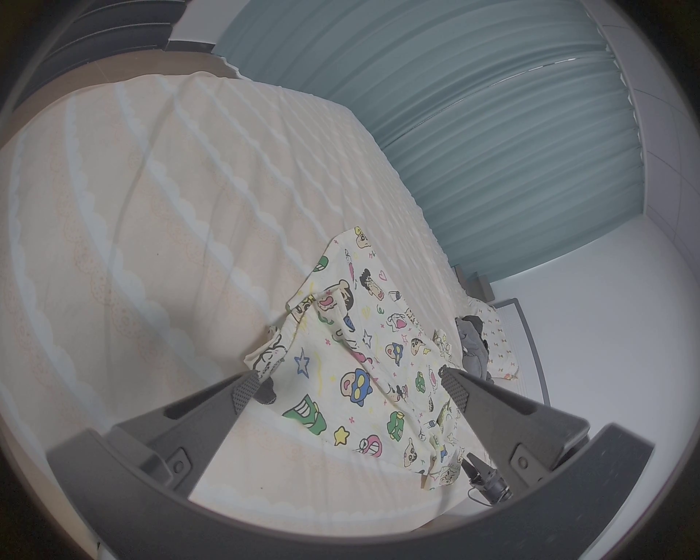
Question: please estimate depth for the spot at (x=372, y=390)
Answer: Approximately 22 cm

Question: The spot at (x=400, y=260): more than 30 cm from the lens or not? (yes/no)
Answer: Yes

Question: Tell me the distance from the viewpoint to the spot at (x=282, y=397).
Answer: Approximately 13 cm

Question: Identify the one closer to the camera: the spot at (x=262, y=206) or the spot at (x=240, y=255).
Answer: The spot at (x=240, y=255)

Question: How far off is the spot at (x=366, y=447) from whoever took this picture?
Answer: Approximately 17 cm

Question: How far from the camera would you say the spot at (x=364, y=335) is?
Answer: Approximately 27 cm

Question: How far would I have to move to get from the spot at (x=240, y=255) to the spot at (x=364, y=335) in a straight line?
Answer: Approximately 19 cm

